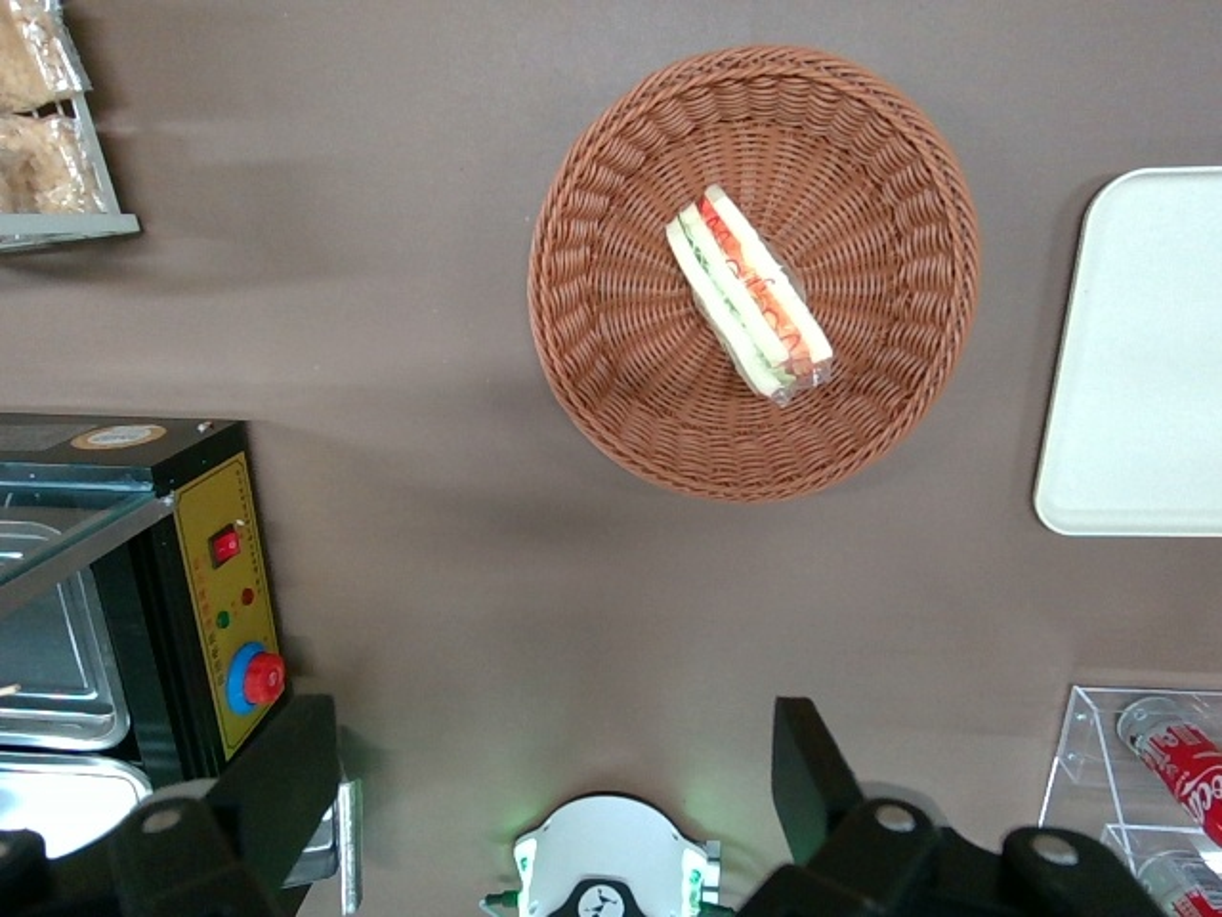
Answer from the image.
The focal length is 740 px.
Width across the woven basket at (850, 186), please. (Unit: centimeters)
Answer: 28.9 centimeters
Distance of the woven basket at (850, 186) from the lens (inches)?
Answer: 19.6 inches
